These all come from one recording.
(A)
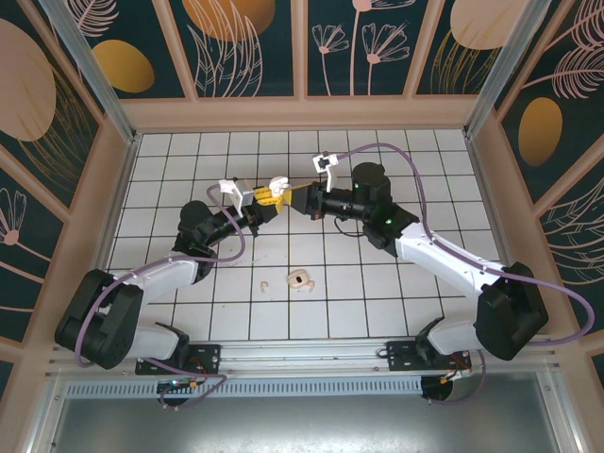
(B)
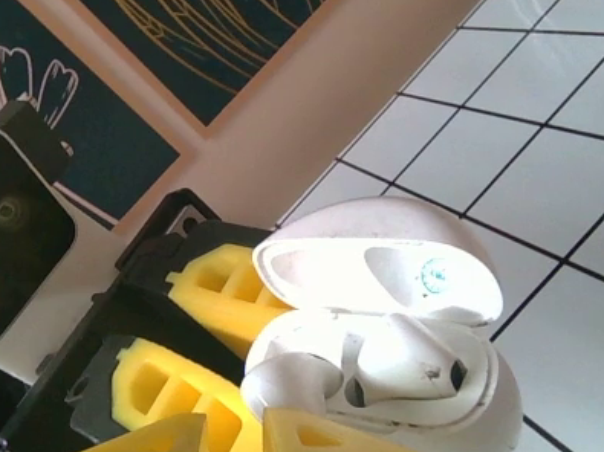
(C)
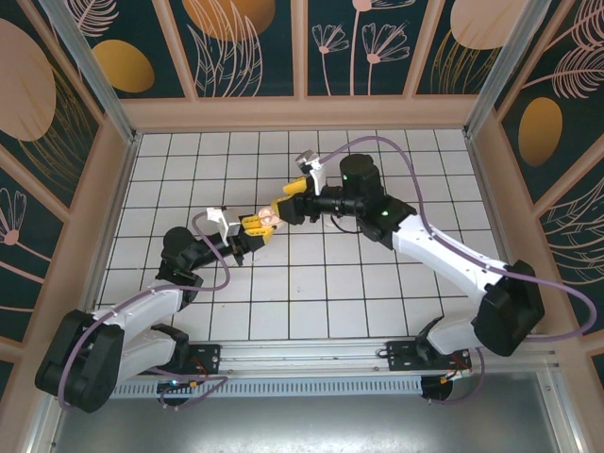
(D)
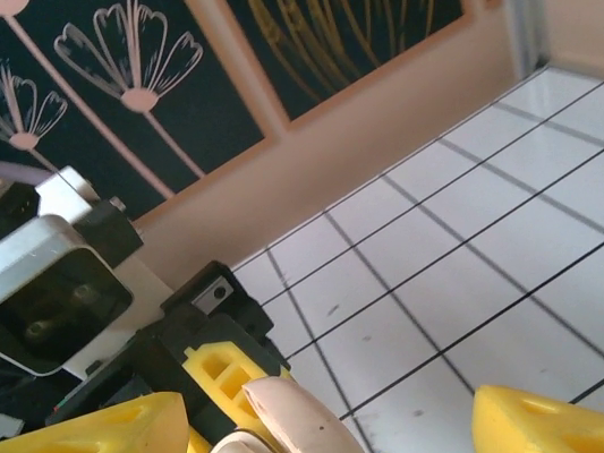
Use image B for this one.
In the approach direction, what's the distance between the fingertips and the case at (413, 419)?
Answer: Roughly 0.8 inches.
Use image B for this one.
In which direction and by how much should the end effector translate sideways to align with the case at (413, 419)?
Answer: 1.4 inches right.
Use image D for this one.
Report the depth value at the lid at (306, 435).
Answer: Roughly 4.5 inches.
